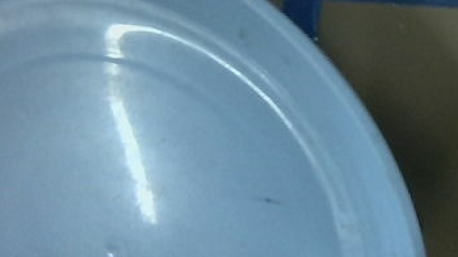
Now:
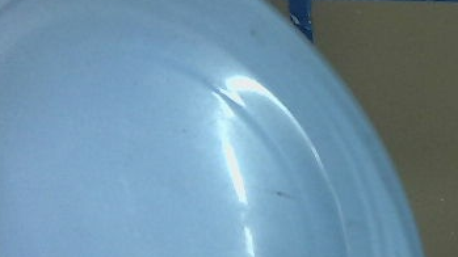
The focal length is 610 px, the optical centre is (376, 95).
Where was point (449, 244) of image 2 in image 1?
out of view
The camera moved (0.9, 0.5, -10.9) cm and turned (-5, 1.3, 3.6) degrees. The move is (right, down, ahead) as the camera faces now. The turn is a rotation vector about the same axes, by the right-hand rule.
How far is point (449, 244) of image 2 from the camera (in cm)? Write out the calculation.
Same point in image 1: out of view, so can't triangulate
Depth by eye ≈ 29.1 cm
